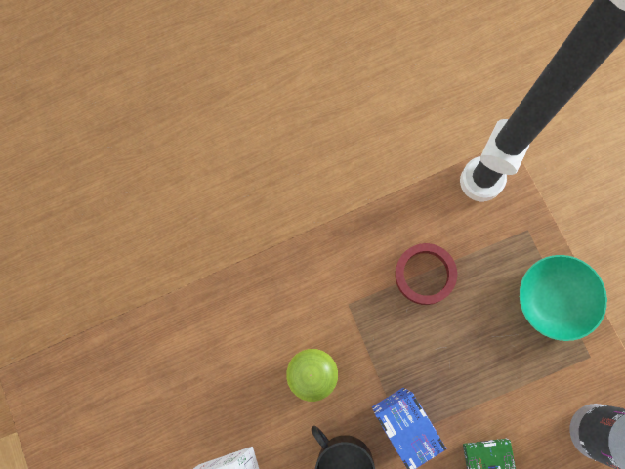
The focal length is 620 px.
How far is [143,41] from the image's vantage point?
218.2cm

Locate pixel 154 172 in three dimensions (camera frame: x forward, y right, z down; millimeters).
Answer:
(2085, -528, -207)

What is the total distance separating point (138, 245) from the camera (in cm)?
203.8

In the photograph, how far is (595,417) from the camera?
0.934 meters

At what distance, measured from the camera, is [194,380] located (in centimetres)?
106.2

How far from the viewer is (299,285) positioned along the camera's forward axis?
1.083 meters

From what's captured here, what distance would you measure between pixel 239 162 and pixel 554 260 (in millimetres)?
1252

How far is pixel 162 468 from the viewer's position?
1.036m

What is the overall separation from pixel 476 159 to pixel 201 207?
1174mm

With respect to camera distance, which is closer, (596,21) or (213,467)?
(596,21)

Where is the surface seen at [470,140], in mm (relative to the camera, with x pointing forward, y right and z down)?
(2043, 517, -309)

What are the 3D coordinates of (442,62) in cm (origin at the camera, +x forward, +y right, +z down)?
(210.2, 44.0, -58.1)

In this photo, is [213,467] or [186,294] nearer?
[213,467]

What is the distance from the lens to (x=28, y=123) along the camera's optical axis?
2146mm

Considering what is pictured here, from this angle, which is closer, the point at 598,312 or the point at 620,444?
the point at 620,444

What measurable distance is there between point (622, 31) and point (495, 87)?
159.2 centimetres

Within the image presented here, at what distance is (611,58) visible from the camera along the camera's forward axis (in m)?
2.070

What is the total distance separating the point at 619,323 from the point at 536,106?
1.417 m

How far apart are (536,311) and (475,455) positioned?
0.258 m

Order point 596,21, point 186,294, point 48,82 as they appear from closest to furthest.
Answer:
1. point 596,21
2. point 186,294
3. point 48,82

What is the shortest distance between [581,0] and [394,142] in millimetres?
812

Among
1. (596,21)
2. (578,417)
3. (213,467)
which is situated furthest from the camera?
(578,417)

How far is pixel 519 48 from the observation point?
2096mm
